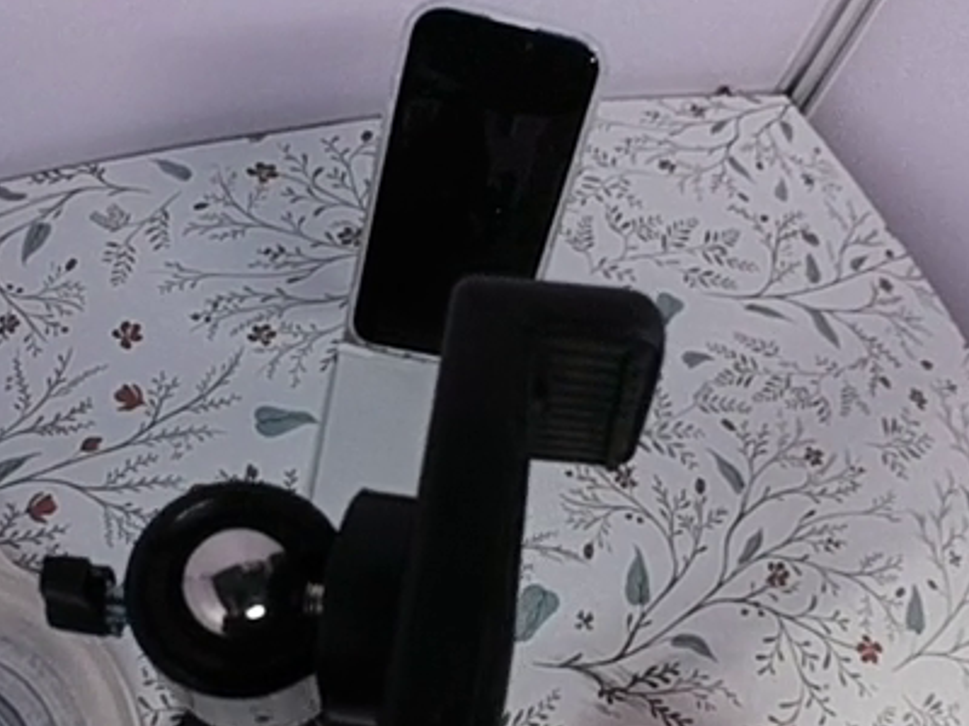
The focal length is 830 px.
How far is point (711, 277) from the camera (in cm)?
54.0
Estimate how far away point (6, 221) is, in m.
0.45
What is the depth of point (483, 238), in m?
0.32
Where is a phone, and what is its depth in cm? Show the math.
Location: (485, 129)
Edges: (380, 169), (557, 210)
Span in pixels = √((557 − 380)² + (210 − 169)²) = 182 px
Physical span ≈ 7.0 cm
Depth = focal length × physical span / span in pixels = 830 × 7.0 / 182 = 31.9 cm
